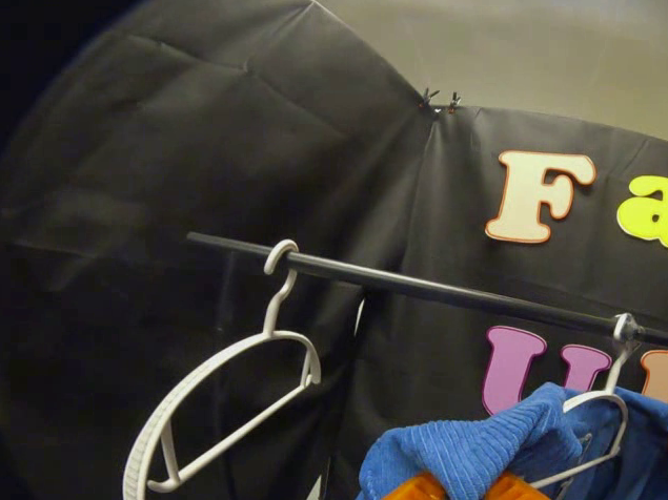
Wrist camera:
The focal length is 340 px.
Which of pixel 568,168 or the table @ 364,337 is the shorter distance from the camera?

I can't see the table here.

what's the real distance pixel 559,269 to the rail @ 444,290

23.6 inches.

